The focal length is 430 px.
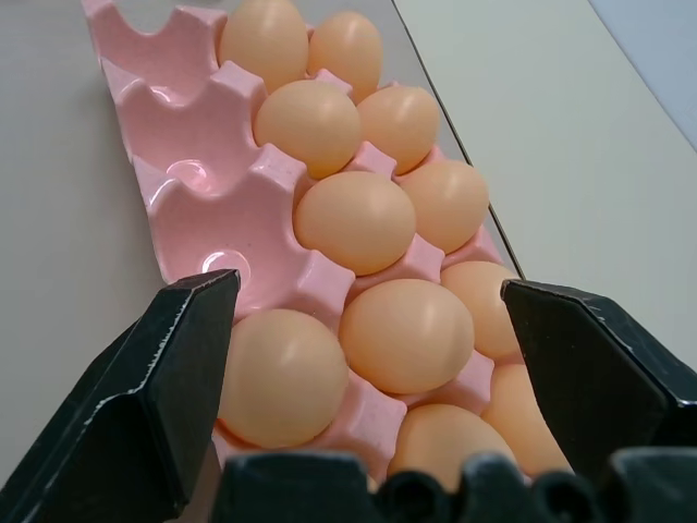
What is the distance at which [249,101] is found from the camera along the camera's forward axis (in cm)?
16.2

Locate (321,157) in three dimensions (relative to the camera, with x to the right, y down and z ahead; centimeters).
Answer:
(-0.8, -3.9, 16.2)

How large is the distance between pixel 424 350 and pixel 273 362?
0.164ft

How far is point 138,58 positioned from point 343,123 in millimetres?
97

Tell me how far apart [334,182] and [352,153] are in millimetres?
20

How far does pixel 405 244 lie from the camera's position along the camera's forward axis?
6.15 inches

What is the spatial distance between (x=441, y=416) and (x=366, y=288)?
50 mm

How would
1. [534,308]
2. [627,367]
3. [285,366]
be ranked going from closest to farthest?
[627,367] < [534,308] < [285,366]

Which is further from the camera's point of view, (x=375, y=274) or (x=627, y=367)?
(x=375, y=274)

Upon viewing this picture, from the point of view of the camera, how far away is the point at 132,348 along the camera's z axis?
0.205ft

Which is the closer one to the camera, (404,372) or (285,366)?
(285,366)

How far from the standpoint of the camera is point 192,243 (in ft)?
0.485

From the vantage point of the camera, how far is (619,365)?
0.064 m

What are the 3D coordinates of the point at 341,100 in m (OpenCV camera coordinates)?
(0.000, -0.061, 0.165)

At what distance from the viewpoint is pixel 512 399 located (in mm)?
151

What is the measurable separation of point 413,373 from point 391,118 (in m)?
0.105

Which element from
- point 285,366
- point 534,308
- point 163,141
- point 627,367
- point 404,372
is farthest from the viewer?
point 163,141

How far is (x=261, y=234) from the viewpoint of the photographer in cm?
14.9

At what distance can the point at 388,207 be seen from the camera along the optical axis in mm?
151

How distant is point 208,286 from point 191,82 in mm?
136

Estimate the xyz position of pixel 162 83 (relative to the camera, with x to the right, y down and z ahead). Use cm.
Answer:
(-7.8, -7.7, 18.5)

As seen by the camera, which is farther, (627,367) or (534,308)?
(534,308)

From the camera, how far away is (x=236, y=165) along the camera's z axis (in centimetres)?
16.4
